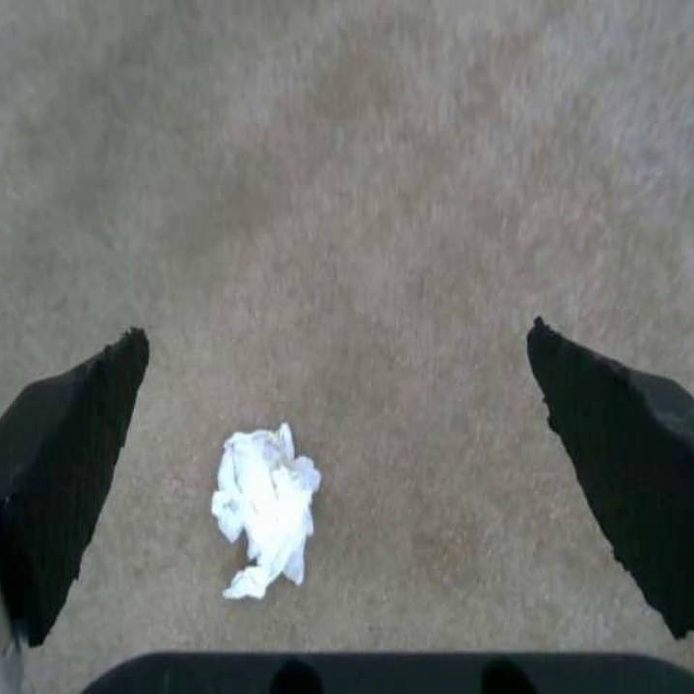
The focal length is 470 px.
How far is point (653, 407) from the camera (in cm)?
8.5
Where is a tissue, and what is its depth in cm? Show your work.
Location: (266, 512)
Endpoints: (210, 504), (312, 519)
Size in pixels = √((312 − 210)² + (519 − 504)²) = 103 px
True size ≈ 7.2 cm
Distance from the camera = focal length × true size ÷ size in pixels = 470 × 7.2 ÷ 103 = 32.9 cm
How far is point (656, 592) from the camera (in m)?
0.085
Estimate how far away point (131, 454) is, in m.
0.345
